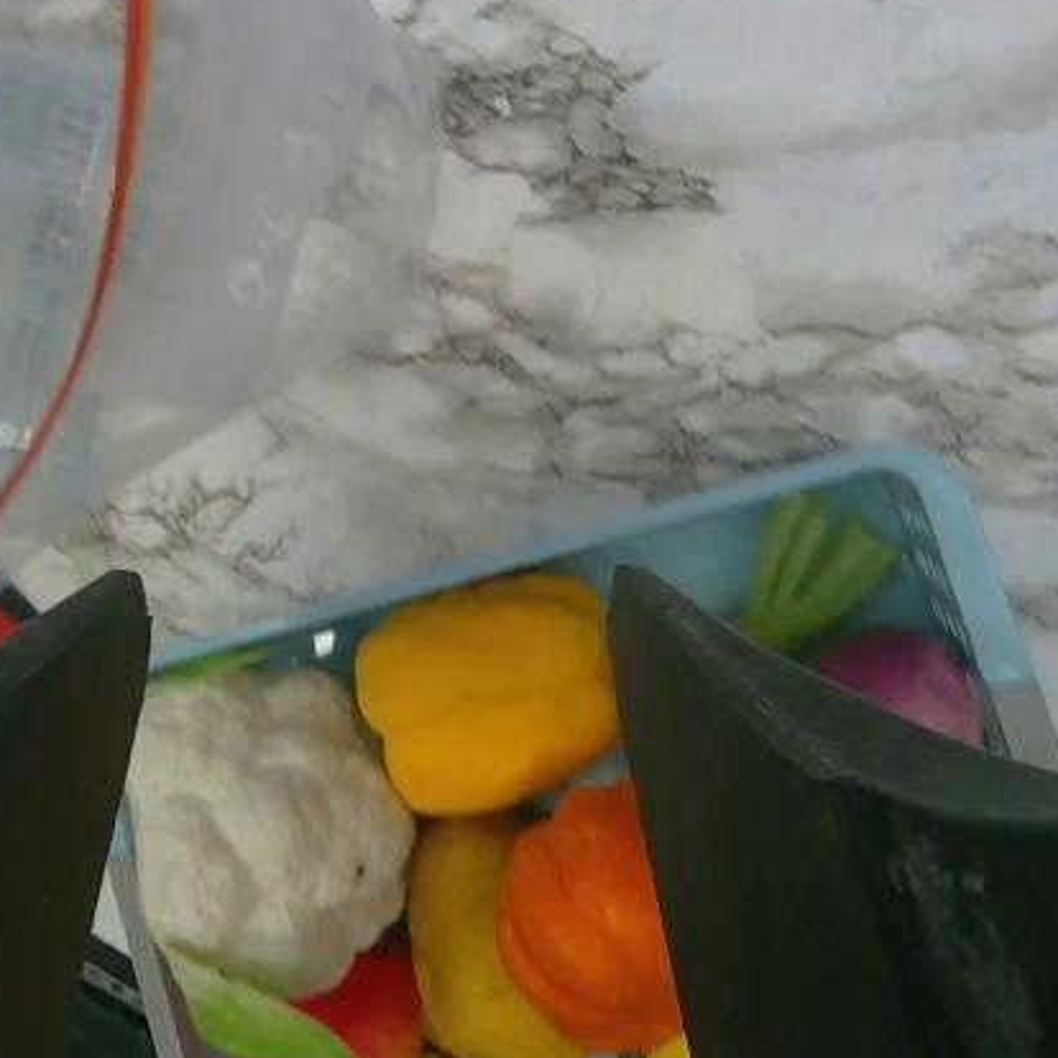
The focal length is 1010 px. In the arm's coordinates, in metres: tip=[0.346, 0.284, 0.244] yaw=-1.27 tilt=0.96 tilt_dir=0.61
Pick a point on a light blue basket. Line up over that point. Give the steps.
Light blue basket: pixel (698, 543)
Going straight down, the gripper lands at: (601, 535)
Gap right in the image ≈ 0.017 m
Gap up in the image ≈ -0.007 m
Image right, in the arm's axes = (cos(yaw), sin(yaw)) = (cos(-1.27), sin(-1.27)) = (0.296, -0.955)
Image up, in the arm's axes = (-sin(yaw), cos(yaw)) = (0.955, 0.296)
Move = gap right · image right + gap up · image up = 0.017 · (0.296, -0.955) + (-0.007) · (0.955, 0.296) = (-0.002, -0.018) m
Target = tip + move = (0.346, 0.284) + (-0.002, -0.018) = (0.344, 0.266) m
Distance to move = √((-0.002)² + (-0.018)²) = 0.018 m
Lined up to begin with (within 0.02 m)? 0.018 < 0.02, so yes
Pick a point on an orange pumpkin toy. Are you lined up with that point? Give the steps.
Orange pumpkin toy: pixel (578, 913)
Going straight down, the gripper lands at: (601, 535)
Gap right in the image ≈ -0.002 m
Gap up in the image ≈ -0.099 m
Image right, in the arm's axes = (cos(yaw), sin(yaw)) = (cos(-1.27), sin(-1.27)) = (0.296, -0.955)
Image up, in the arm's axes = (-sin(yaw), cos(yaw)) = (0.955, 0.296)
Move = gap right · image right + gap up · image up = -0.002 · (0.296, -0.955) + (-0.099) · (0.955, 0.296) = (-0.095, -0.027) m
Target = tip + move = (0.346, 0.284) + (-0.095, -0.027) = (0.251, 0.257) m
Distance to move = √((-0.095)² + (-0.027)²) = 0.099 m
Lined up (within 0.02 m)? 0.099 ≥ 0.02, so no
